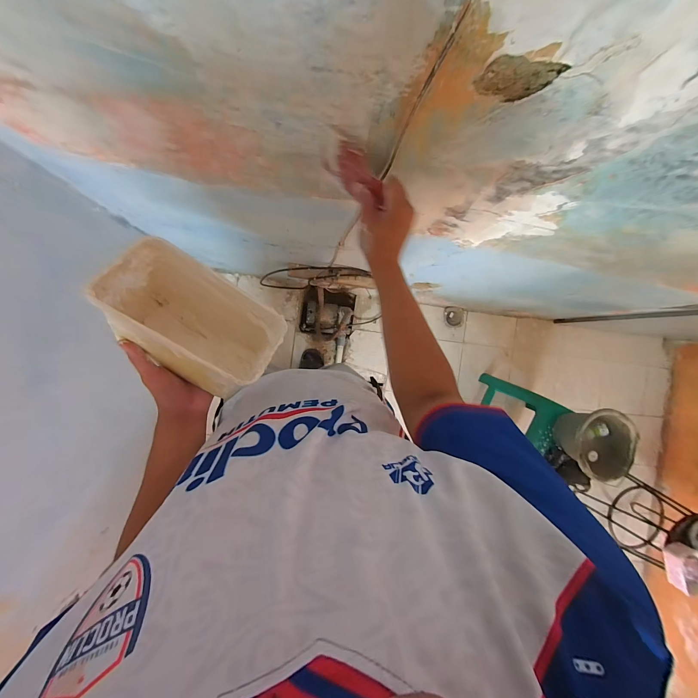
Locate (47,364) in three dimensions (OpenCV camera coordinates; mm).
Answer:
(-693, 35, 683)

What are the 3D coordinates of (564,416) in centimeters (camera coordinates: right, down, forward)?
(83.0, 25.9, 114.7)

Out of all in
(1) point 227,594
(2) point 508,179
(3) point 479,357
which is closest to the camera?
(1) point 227,594

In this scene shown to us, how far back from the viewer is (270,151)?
0.451 m

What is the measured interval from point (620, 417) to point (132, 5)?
152.5 centimetres

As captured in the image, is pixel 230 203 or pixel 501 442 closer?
pixel 501 442

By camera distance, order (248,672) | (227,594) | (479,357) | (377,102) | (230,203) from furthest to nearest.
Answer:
(479,357), (230,203), (377,102), (227,594), (248,672)

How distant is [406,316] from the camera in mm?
462

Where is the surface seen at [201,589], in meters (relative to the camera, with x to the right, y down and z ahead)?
(-0.091, 0.148, 0.183)

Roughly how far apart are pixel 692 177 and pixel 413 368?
440mm

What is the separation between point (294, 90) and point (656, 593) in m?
2.993

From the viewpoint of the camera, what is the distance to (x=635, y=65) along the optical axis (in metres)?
0.255

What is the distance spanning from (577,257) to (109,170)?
3.377 ft

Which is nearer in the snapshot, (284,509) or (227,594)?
(227,594)

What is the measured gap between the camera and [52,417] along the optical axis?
72.6 centimetres

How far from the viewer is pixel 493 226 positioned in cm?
61.3

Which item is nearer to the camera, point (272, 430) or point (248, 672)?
point (248, 672)

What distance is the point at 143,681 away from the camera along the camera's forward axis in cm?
15.5

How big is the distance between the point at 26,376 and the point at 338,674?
33.06 inches

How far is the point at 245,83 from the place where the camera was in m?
0.325

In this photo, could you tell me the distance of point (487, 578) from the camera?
17.7cm

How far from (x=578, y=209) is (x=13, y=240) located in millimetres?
1037

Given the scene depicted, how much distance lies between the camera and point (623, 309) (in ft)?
3.984
